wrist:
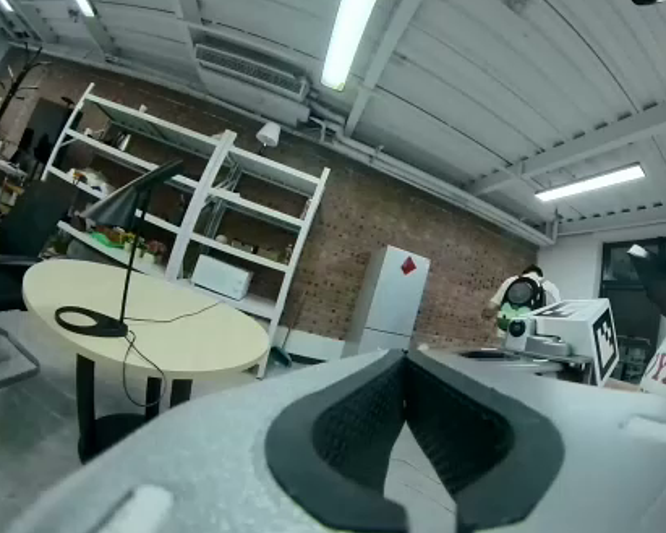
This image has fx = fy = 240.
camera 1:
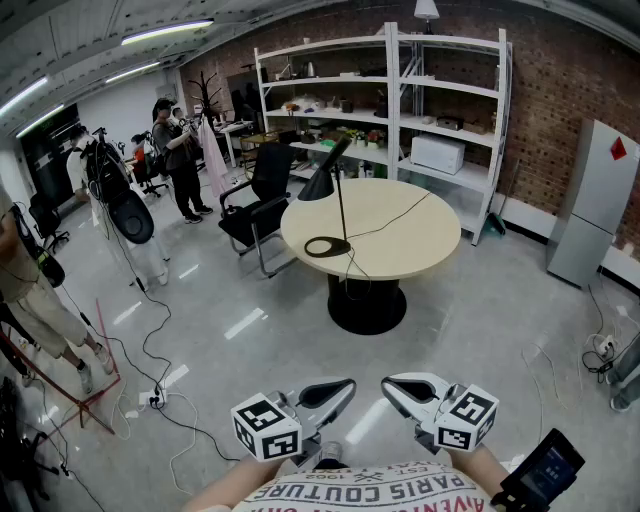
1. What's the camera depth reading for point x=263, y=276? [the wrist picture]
Roughly 2.61 m.
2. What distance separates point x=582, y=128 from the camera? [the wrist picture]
Roughly 1.13 m.
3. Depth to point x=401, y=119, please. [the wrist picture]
Roughly 2.17 m.
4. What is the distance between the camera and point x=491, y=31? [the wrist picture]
Roughly 0.88 m.
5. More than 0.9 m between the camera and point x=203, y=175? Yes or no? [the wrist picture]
Yes.
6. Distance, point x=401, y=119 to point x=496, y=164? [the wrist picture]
Roughly 1.17 m.
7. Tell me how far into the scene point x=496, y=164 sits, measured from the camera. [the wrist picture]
Roughly 2.10 m.
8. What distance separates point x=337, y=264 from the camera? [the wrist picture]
Roughly 2.76 m.
